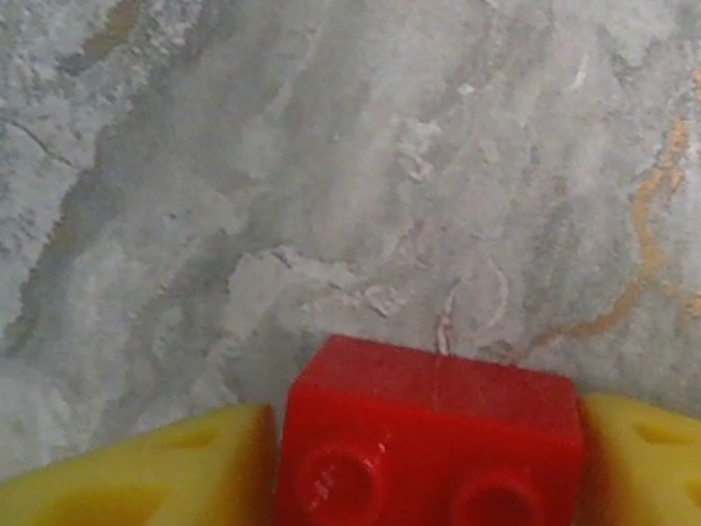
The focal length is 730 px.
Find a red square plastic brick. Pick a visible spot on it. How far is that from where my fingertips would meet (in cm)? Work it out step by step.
Where the fingertips would meet: at (420, 442), depth ≈ 9.3 cm
Red square plastic brick: at (430, 474), depth ≈ 7.6 cm
Ahead = object depth - fingertip depth = 7.6 - 9.3 = -1.7 cm
Right of the fingertips ≈ 0.1 cm
Down from the fingertips ≈ -0.3 cm
Distance = √(ahead² + right² + down²) = √((-1.7)² + 0.1² + (-0.3)²) = 1.7 cm
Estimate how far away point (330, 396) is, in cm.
7.7
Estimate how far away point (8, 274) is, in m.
0.102
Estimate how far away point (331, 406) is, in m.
0.077
